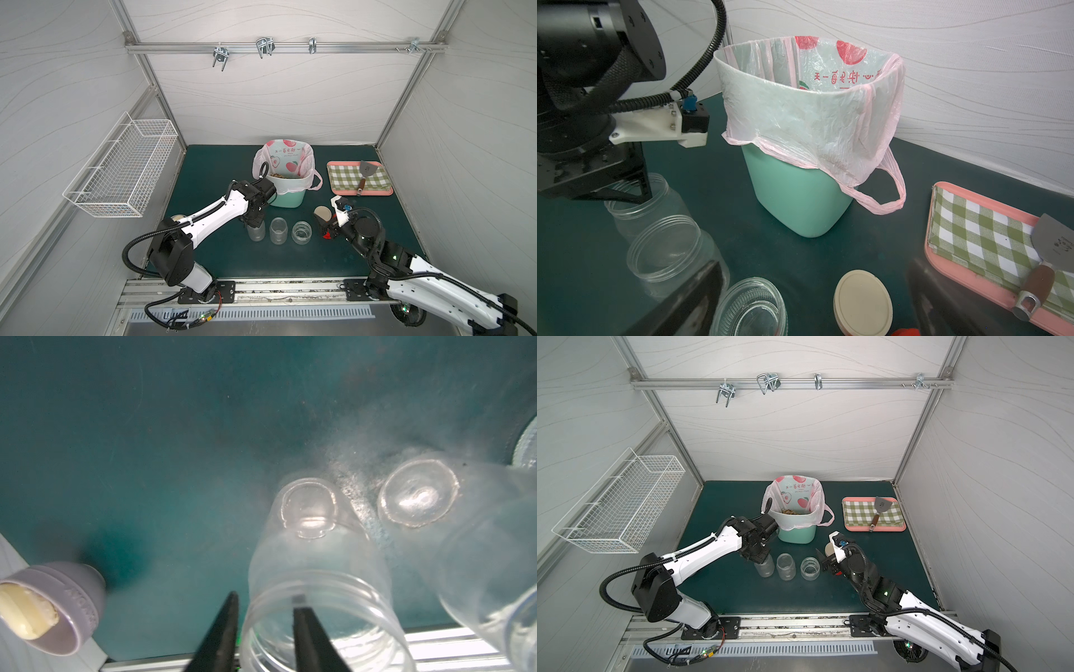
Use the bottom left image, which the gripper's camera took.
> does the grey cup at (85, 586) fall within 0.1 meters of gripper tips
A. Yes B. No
B.
